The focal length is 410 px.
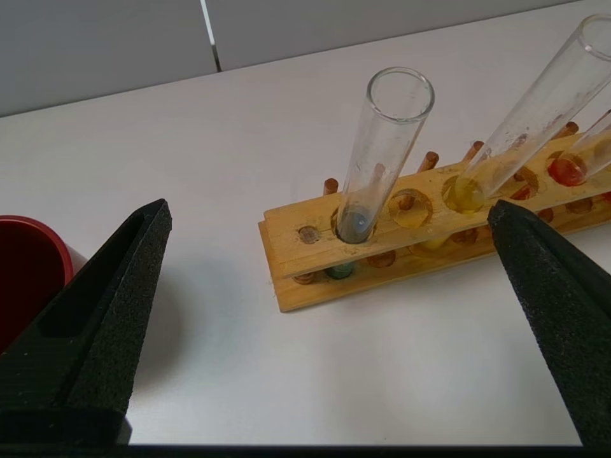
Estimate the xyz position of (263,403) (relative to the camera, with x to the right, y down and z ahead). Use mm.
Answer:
(-26, 109, 255)

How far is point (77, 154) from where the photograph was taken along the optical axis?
1.075ft

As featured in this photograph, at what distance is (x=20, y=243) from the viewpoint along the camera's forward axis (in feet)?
0.713

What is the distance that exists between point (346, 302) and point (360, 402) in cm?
6.4

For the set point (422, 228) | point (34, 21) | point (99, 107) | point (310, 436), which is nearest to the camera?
point (422, 228)

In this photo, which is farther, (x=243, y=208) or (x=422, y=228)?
(x=243, y=208)

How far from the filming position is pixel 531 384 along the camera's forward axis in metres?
0.261

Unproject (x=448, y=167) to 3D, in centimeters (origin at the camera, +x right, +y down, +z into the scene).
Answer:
(7.7, -3.3, 22.4)

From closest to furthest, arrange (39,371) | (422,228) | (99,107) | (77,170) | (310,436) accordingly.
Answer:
(39,371), (422,228), (310,436), (77,170), (99,107)

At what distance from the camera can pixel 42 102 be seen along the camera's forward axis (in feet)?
1.115

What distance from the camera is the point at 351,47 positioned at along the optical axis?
0.380 metres

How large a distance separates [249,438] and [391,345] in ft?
0.347

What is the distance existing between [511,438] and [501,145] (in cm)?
18.4

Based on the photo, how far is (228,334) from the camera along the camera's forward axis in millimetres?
272

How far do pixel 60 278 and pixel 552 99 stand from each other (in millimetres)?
278

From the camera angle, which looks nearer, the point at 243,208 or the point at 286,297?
the point at 286,297

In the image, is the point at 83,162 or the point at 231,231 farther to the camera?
the point at 83,162

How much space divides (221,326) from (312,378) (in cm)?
6.9

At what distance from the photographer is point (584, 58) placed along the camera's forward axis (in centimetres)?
12.2

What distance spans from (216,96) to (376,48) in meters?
0.155

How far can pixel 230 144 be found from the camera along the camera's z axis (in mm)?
335

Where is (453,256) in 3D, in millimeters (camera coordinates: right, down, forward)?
(102, 19, 285)

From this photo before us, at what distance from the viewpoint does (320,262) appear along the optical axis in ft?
0.665
